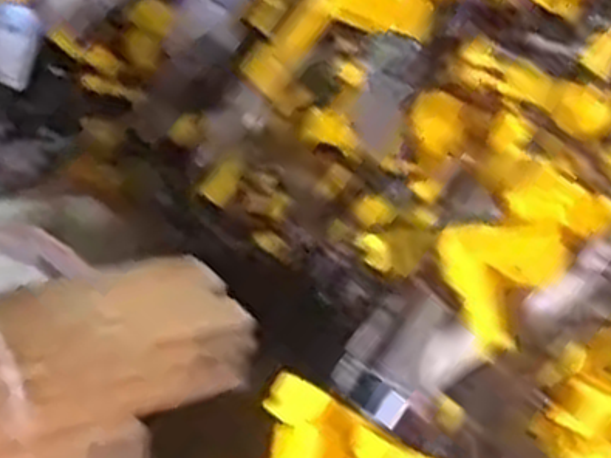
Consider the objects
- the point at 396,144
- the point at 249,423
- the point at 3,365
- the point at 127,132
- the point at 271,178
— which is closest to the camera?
the point at 3,365

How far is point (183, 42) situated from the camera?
68.93 inches

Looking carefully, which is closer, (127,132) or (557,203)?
(557,203)

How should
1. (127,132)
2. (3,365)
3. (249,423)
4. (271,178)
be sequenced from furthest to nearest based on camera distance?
(127,132), (271,178), (249,423), (3,365)

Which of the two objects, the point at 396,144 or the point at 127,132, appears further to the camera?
the point at 127,132

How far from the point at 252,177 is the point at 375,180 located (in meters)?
0.197

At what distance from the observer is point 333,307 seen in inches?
51.36

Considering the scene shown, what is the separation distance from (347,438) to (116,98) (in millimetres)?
1009

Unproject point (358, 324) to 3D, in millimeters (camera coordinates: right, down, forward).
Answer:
(57, 102, 1282)

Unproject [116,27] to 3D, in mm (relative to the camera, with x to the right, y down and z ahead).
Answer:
(-298, -321, 1908)

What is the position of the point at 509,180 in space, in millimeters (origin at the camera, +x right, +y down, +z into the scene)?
(220, -52, 1270)

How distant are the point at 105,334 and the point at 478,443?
1.159ft

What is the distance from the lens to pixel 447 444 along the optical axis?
1.116 metres

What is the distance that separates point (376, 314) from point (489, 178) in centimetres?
18.6

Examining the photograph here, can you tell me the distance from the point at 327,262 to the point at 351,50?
25.5 cm

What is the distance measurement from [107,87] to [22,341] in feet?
3.138

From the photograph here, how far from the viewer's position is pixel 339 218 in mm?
1380

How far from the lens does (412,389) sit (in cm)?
116.6

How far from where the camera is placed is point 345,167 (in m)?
1.380

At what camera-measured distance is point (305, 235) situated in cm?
141.4

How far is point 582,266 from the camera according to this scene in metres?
1.196

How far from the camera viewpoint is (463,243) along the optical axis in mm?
1227

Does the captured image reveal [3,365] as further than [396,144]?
No
